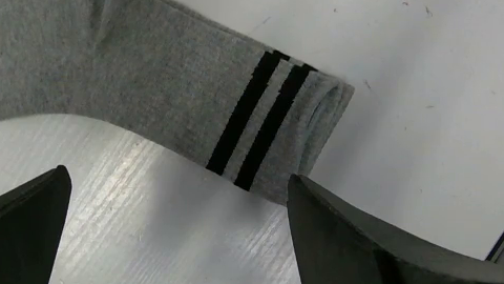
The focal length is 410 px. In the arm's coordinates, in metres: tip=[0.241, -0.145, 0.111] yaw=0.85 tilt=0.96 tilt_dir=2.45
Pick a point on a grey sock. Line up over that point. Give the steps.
Grey sock: at (86, 43)
Going straight down, the gripper lands at: (193, 174)
Error right in the image: about -0.065 m
Error up in the image: about 0.079 m
Image right, in the arm's axes = (cos(yaw), sin(yaw)) = (cos(0.85), sin(0.85)) = (0.660, 0.751)
Image up, in the arm's axes = (-sin(yaw), cos(yaw)) = (-0.751, 0.660)
Move = error right * image right + error up * image up = -0.065 * (0.660, 0.751) + 0.079 * (-0.751, 0.660) = (-0.102, 0.003) m
Goal = tip + move = (0.241, -0.145) + (-0.102, 0.003) = (0.139, -0.142) m
Distance to move = sqrt((-0.102)^2 + 0.003^2) = 0.102 m
Lined up already (within 0.02 m)? 0.102 >= 0.02, so no
